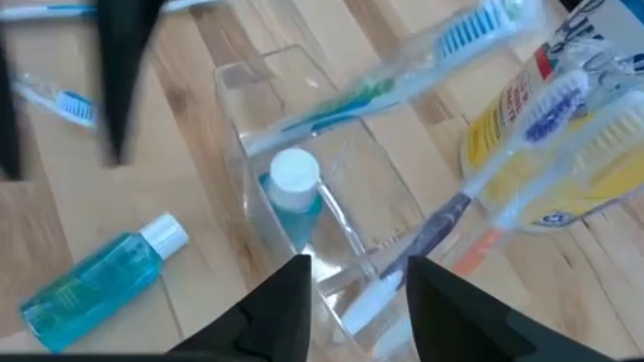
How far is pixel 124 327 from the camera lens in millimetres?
229

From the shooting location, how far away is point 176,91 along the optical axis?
303mm

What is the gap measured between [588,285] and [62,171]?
37.0 centimetres

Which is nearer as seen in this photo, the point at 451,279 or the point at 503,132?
the point at 451,279

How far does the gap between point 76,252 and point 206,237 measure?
0.075 m

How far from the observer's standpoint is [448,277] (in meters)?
0.089

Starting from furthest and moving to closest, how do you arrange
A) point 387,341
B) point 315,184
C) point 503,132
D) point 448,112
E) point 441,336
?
point 448,112 > point 503,132 > point 387,341 > point 315,184 > point 441,336

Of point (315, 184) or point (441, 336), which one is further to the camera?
point (315, 184)

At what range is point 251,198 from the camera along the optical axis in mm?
277

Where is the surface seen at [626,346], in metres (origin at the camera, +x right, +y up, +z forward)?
(0.212, -0.115, 0.279)

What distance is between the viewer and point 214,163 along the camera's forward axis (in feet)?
0.930

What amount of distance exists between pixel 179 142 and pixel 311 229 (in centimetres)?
11.0

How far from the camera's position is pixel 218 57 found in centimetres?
32.3

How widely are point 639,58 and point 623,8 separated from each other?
0.94 inches

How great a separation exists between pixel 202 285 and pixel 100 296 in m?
0.055

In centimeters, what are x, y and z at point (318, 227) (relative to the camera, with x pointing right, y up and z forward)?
(-0.2, -3.1, 27.7)

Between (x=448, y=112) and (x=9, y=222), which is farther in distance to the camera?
(x=448, y=112)

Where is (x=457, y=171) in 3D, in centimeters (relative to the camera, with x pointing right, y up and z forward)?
(10.3, 0.7, 31.7)

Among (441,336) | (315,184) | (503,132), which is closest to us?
(441,336)

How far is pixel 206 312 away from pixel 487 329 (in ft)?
0.680

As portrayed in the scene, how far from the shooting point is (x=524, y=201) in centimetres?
15.6

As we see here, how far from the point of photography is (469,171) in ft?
1.010

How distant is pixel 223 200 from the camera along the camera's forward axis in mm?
273
